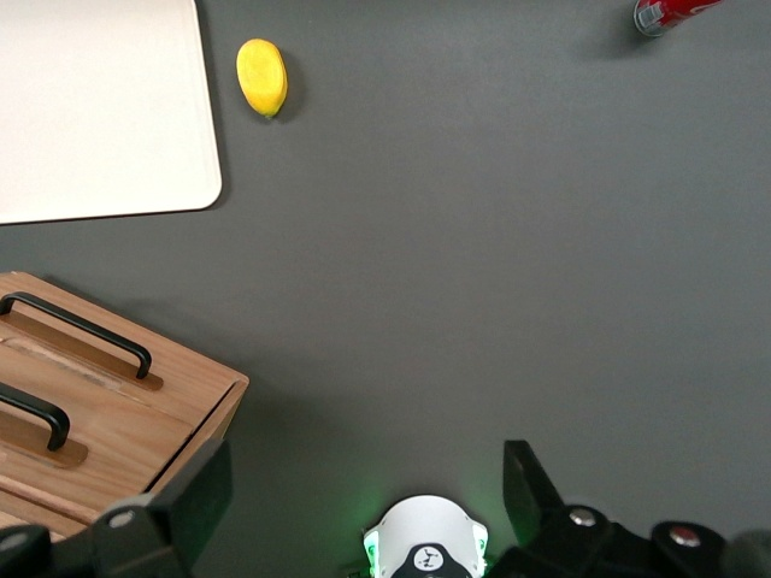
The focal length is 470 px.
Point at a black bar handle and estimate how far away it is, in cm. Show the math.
Location: (36, 406)
Opposite edges: (13, 388), (65, 440)
Apparent size = sqrt((65 - 13)^2 + (440 - 388)^2) = 74 px
Real size ≈ 6.1 cm
Depth = focal length * real size / apparent size = 470 * 6.1 / 74 = 38.7 cm
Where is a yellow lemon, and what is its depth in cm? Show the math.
Location: (260, 69)
Opposite edges: (240, 83), (285, 72)
Apparent size = sqrt((285 - 240)^2 + (83 - 72)^2) = 46 px
Real size ≈ 5.3 cm
Depth = focal length * real size / apparent size = 470 * 5.3 / 46 = 54.2 cm
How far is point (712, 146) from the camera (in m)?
0.60
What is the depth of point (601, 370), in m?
0.67
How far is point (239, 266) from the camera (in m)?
0.62
